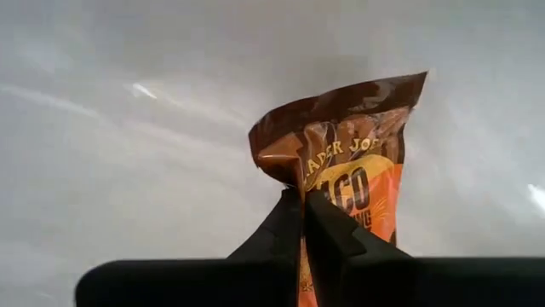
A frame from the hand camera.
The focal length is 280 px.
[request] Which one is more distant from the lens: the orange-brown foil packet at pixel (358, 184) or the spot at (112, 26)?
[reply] In terms of distance to the camera, between the orange-brown foil packet at pixel (358, 184) and the spot at (112, 26) the larger belongs to the spot at (112, 26).
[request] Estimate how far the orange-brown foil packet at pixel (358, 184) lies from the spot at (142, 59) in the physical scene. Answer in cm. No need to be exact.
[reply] Straight-line distance, the spot at (142, 59) to the orange-brown foil packet at pixel (358, 184): 17 centimetres.
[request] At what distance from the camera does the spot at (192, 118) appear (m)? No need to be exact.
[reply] The spot at (192, 118) is at a depth of 0.19 metres.
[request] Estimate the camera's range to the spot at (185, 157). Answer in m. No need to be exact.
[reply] Relative to the camera, the spot at (185, 157) sits at a depth of 0.20 metres.
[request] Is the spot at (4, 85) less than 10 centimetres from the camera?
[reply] nope
